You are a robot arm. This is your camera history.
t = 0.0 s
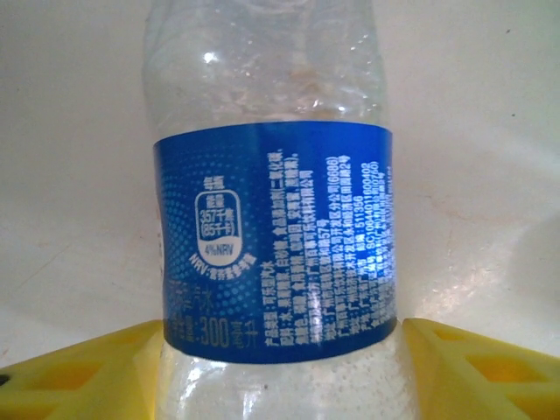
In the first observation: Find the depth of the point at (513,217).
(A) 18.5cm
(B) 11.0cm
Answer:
(B)
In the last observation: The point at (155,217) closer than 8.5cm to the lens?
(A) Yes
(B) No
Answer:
(B)
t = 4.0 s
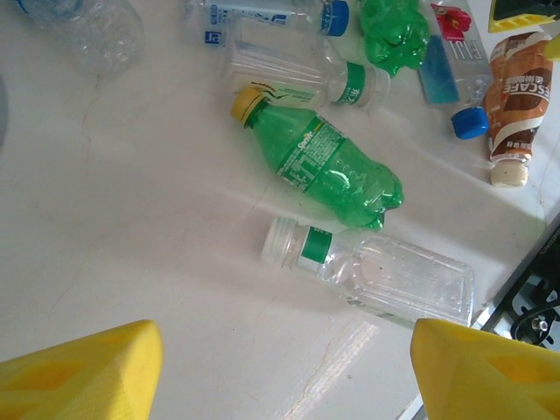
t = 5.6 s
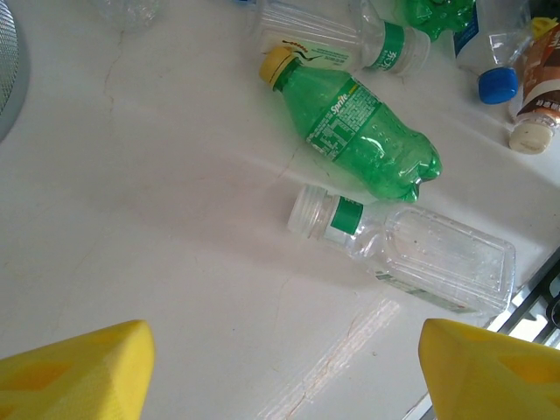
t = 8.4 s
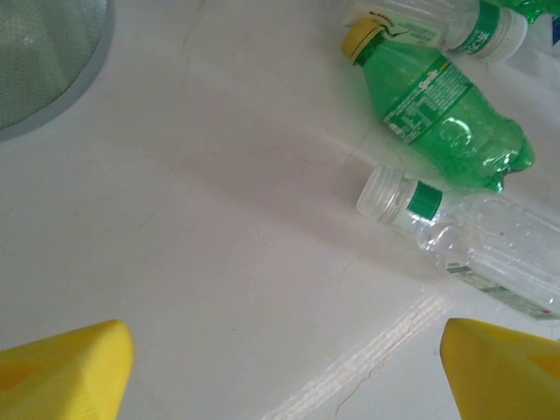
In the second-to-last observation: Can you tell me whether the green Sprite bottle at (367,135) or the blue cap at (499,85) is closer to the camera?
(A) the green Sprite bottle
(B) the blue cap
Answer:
(A)
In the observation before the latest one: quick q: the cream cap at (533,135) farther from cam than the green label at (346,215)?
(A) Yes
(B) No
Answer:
(A)
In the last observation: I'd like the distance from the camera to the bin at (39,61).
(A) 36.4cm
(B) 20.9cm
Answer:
(B)
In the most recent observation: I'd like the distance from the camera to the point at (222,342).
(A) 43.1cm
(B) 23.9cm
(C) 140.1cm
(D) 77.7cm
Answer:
(B)
